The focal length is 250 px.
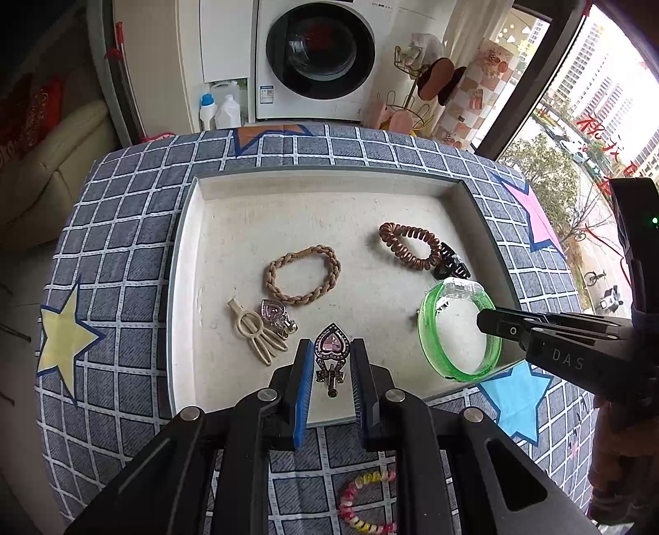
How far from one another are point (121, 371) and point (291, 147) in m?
0.295

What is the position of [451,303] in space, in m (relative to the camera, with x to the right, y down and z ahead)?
(0.110, 0.020, 0.215)

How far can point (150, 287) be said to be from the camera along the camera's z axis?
18.2 cm

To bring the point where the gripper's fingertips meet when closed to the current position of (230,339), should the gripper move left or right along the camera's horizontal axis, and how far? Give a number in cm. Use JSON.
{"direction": "left", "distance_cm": 7.5}

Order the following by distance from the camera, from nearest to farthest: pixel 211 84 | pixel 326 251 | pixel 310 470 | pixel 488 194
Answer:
pixel 310 470 → pixel 326 251 → pixel 488 194 → pixel 211 84

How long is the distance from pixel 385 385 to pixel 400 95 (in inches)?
56.63

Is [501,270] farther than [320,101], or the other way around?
[320,101]

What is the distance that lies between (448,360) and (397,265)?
10.4 cm

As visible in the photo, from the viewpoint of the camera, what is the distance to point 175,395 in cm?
12.5

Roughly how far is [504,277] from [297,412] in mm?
232

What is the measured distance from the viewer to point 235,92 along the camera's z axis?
0.934 meters

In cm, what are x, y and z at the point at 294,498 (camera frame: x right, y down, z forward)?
(-2.7, 15.7, 13.3)

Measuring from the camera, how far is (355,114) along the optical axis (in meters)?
1.170

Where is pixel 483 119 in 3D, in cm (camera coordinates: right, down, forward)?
(60.4, -64.5, 72.7)

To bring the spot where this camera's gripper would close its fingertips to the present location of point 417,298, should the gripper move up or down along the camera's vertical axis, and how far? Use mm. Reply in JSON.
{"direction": "up", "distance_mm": 20}

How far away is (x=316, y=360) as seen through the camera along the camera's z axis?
0.401 ft

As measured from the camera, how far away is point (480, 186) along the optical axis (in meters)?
0.313

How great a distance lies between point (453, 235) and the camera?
253mm

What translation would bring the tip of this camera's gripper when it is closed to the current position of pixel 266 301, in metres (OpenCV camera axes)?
(-0.049, -0.020, 0.054)

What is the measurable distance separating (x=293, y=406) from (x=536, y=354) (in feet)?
0.400

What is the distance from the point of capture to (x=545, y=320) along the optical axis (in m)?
0.129

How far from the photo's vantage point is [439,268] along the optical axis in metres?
0.218

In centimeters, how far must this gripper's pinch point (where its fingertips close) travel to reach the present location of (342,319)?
6.4

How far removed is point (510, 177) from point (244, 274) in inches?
18.15

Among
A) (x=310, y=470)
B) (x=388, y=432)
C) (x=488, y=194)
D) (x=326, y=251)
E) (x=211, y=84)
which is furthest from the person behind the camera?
(x=211, y=84)

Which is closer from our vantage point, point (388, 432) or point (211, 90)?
point (388, 432)

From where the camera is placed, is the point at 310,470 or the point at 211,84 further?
the point at 211,84
